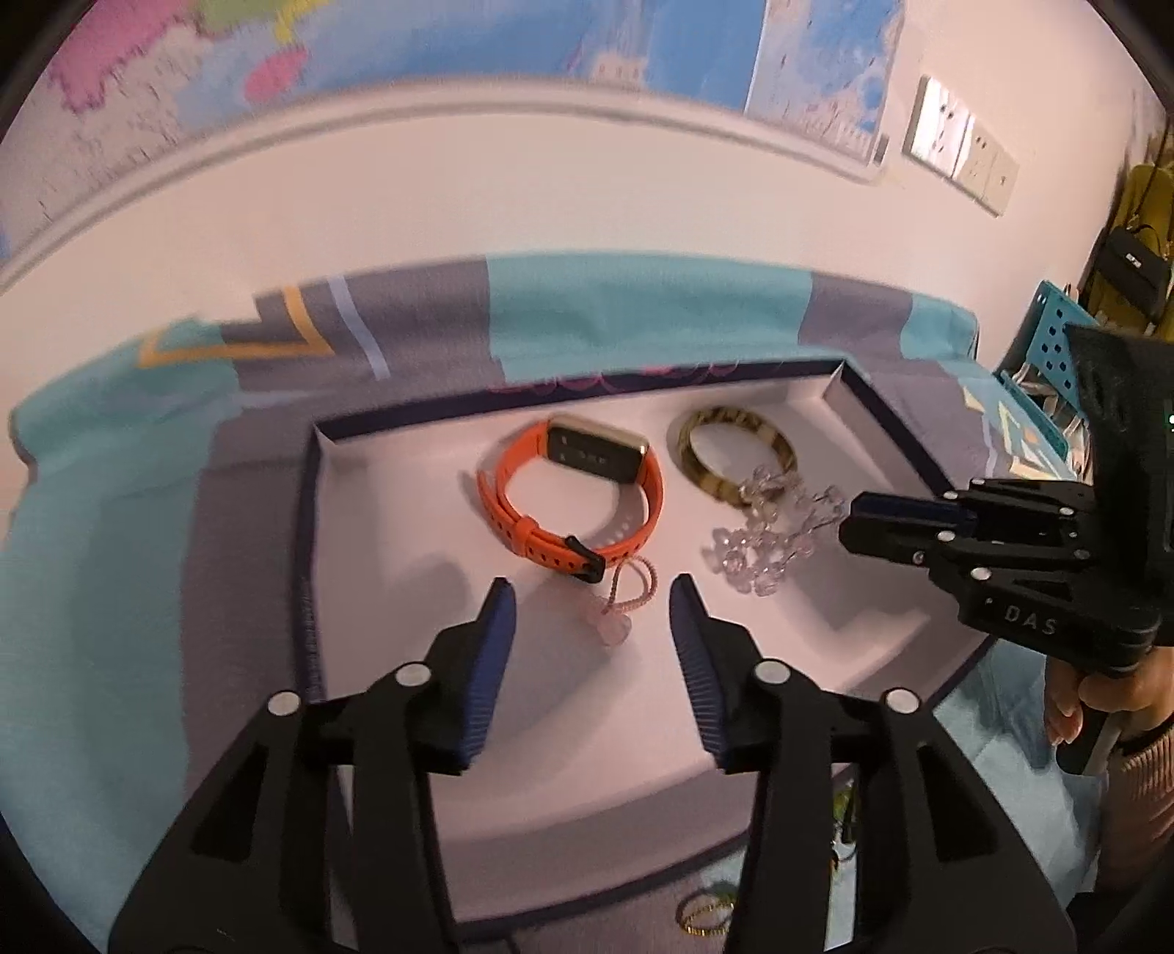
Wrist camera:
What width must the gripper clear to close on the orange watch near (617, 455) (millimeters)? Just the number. 67
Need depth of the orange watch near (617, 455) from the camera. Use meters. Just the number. 0.185
